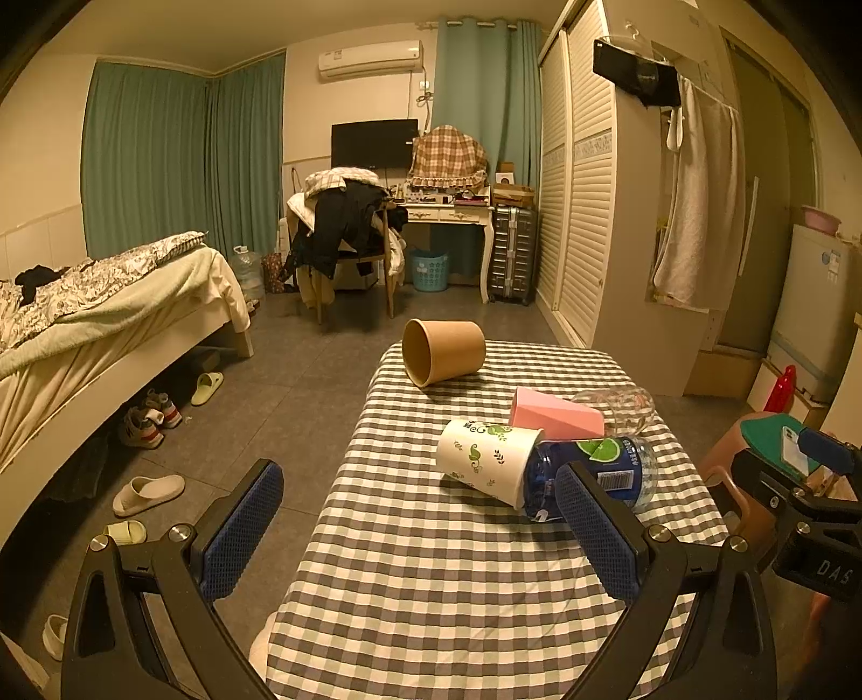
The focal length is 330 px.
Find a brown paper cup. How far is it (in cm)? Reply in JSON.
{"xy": [443, 351], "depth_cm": 40.4}
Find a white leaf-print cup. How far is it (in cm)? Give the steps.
Location: (488, 461)
Opposite edges: (475, 489), (495, 424)
Span in pixels = √((495 − 475)² + (489 − 424)²) = 68 px
Real span ≈ 5.6 cm
Depth = focal length × real span ÷ span in pixels = 330 × 5.6 ÷ 68 = 27.2 cm
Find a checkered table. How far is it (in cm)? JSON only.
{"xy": [431, 582], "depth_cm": 20.2}
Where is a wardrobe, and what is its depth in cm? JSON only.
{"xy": [593, 216], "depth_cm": 127.0}
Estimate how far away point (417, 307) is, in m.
2.249
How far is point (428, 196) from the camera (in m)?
2.162
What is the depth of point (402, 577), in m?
0.206
